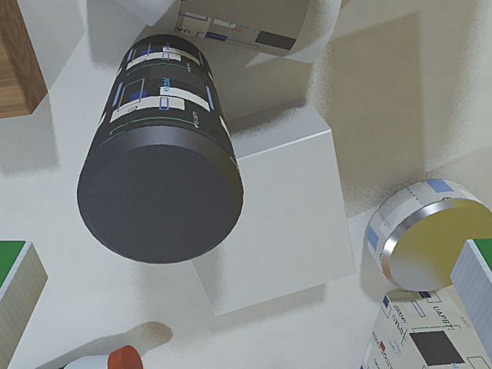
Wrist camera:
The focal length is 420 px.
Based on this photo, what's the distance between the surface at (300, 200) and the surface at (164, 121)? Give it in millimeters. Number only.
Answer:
131
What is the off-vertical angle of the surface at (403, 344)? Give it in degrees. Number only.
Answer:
0
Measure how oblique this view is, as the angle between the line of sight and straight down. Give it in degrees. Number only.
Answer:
32
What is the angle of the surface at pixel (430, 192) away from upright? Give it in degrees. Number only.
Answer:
0
